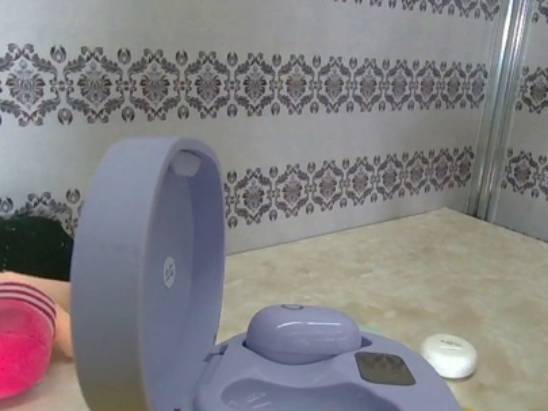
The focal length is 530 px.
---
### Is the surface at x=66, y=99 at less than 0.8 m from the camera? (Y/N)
Y

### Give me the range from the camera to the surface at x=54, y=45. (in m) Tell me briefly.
Its depth is about 0.503 m.

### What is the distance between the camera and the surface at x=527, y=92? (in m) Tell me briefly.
Its depth is about 0.838 m.

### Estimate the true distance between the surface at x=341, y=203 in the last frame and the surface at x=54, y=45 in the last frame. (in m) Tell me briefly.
Best guess: 0.409 m.

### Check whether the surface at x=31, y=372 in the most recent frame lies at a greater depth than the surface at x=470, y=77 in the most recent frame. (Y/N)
N

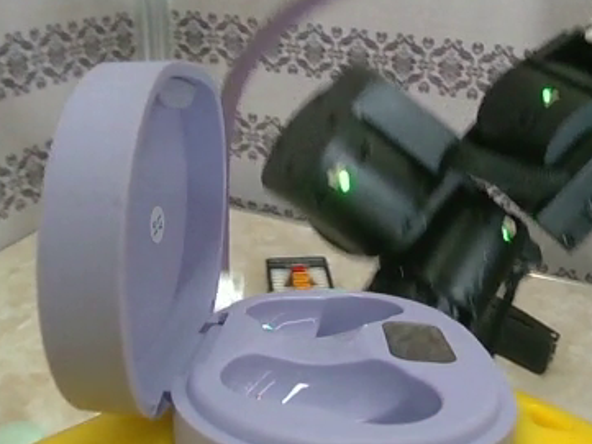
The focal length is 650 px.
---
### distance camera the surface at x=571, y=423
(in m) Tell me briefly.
It's roughly 0.078 m from the lens.

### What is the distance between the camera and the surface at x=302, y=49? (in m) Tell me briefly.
Approximately 0.833 m.

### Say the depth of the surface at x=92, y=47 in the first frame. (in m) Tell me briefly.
I'd estimate 0.522 m.

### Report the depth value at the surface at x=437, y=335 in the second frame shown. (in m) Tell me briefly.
The camera is 0.088 m from the surface at x=437, y=335 in the second frame shown.

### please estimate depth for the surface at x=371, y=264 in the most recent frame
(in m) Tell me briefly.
Maybe 0.748 m.

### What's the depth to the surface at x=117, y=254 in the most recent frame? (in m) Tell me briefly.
Around 0.058 m.

